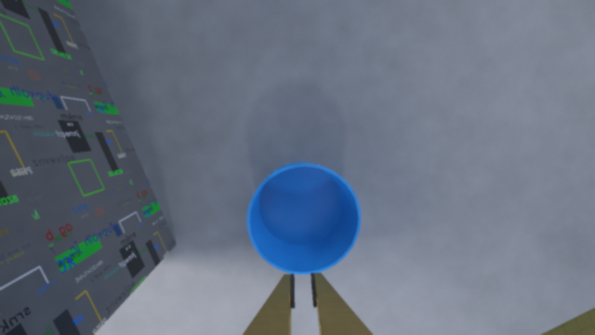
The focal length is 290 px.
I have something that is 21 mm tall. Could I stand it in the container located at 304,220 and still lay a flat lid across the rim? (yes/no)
Yes
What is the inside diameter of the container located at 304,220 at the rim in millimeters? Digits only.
74
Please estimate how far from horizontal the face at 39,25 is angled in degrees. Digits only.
90
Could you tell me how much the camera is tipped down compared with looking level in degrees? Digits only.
82
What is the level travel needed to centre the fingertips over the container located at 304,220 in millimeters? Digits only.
7
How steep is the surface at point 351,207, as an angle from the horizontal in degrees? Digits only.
85
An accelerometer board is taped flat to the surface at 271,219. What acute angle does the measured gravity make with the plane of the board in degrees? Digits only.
90
